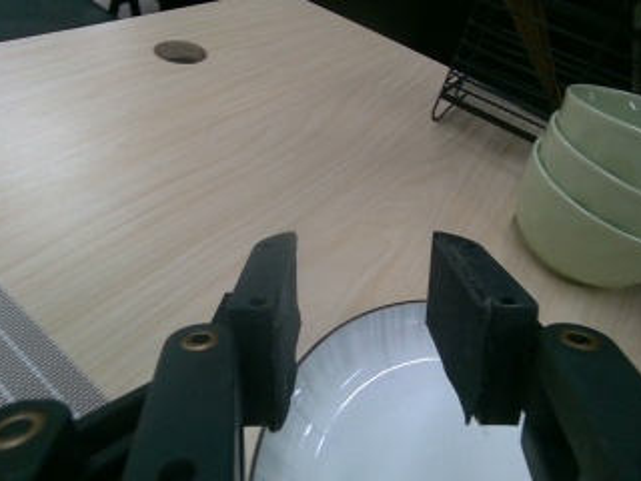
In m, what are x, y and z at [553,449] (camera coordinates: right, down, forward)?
(0.036, 0.032, 0.066)

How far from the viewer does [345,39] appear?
1.702ft

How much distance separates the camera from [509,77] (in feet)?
1.345

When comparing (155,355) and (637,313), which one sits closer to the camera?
(155,355)

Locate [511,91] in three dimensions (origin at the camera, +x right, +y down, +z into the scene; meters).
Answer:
(0.196, -0.153, 0.441)

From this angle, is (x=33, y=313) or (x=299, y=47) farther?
(x=299, y=47)

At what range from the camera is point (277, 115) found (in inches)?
14.70

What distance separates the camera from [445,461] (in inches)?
7.30

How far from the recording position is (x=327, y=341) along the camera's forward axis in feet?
0.603

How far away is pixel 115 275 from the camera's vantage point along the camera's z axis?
233 mm

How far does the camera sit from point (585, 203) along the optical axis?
0.246m

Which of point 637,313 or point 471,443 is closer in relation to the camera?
point 471,443

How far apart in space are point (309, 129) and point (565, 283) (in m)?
0.228

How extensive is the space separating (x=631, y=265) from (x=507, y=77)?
23.2 cm

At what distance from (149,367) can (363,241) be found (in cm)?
15.0

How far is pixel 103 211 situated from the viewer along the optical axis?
0.857 feet

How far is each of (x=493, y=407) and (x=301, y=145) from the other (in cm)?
29.6

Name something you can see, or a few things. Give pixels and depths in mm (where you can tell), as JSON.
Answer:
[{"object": "green bowls", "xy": [633, 181], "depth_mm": 229}, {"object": "large white plate", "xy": [379, 421], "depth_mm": 189}, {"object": "wire rack", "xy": [517, 69]}]
